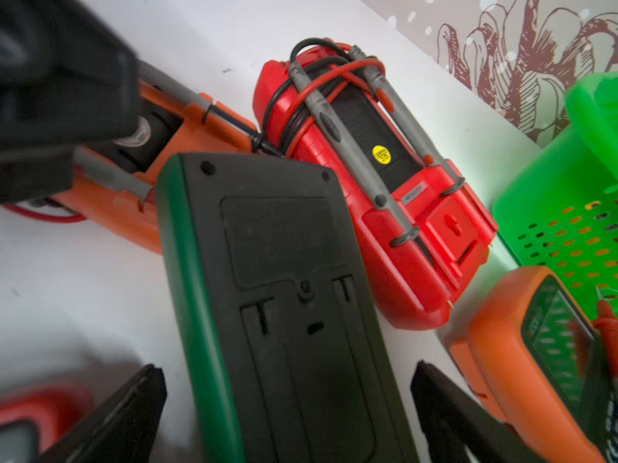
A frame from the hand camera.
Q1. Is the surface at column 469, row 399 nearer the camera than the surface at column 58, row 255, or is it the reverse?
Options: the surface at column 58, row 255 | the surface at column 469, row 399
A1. the surface at column 469, row 399

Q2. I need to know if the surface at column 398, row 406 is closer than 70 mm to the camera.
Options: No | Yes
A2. No

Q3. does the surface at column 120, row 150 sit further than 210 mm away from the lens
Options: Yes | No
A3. No

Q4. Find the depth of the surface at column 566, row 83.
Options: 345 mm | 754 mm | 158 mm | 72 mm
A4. 345 mm

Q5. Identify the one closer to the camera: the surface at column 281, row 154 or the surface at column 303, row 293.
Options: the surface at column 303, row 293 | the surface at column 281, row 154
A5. the surface at column 303, row 293

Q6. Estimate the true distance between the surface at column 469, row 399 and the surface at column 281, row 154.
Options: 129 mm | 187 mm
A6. 129 mm

